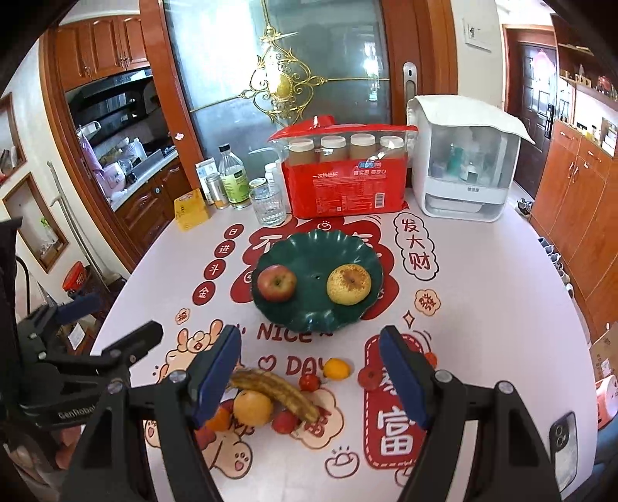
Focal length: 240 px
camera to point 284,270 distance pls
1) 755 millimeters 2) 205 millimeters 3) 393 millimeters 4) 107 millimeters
3

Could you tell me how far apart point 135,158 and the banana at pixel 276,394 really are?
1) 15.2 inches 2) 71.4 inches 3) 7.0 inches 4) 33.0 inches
2

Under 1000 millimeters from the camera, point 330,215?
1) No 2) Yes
2

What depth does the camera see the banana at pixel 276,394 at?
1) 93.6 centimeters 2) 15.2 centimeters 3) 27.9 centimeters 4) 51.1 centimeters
3

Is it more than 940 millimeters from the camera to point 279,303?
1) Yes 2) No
2

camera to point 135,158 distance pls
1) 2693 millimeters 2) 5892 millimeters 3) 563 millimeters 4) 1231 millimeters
4

